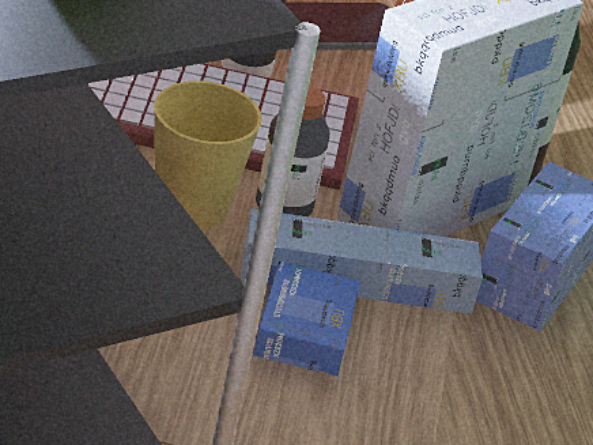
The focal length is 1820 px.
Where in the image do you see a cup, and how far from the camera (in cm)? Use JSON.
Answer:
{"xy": [203, 162], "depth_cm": 143.2}

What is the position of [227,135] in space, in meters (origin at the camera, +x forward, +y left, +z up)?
(1.499, 0.056, 0.072)

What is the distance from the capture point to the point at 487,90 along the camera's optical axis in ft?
4.74

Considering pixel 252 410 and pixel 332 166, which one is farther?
pixel 332 166

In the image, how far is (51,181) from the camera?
1168 millimetres

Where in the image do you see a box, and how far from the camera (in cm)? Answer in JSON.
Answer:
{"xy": [459, 104], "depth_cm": 142.7}

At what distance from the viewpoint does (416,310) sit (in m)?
1.45

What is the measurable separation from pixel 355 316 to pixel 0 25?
1.817ft

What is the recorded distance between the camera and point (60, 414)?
1.28m

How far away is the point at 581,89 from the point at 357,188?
361 mm

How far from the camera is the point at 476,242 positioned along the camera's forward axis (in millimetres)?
1468

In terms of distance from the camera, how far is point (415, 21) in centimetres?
139.7

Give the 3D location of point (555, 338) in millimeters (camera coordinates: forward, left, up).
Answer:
(1457, -206, -92)

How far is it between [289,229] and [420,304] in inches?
4.77

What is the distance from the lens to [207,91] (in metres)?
1.49

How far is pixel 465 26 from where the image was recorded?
140.4 centimetres

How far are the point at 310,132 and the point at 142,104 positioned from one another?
187 mm
